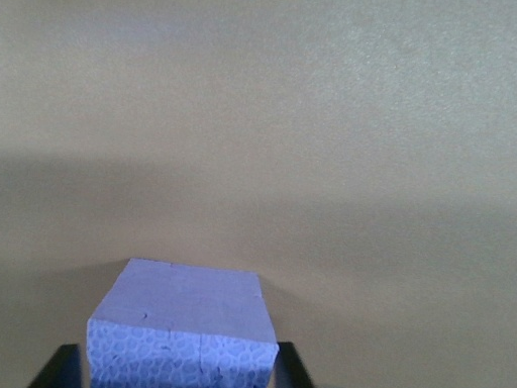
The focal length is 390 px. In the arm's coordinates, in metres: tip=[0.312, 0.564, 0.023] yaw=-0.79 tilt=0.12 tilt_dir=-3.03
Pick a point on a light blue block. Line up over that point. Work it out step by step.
Light blue block: pixel (183, 348)
Spot straight below the gripper: (178, 353)
Offset right in the image: about 0.006 m
Offset up in the image: about 0.022 m
Image right, in the arm's axes = (cos(yaw), sin(yaw)) = (cos(-0.79), sin(-0.79)) = (0.704, -0.710)
Image up, in the arm's axes = (-sin(yaw), cos(yaw)) = (0.710, 0.704)
Move = offset right * image right + offset up * image up = 0.006 * (0.704, -0.710) + 0.022 * (0.710, 0.704) = (0.020, 0.011) m
New position = tip + move = (0.312, 0.564) + (0.020, 0.011) = (0.332, 0.575) m
Distance to move = sqrt(0.020^2 + 0.011^2) = 0.023 m
Already lined up (within 0.02 m)? 0.023 >= 0.02, so no
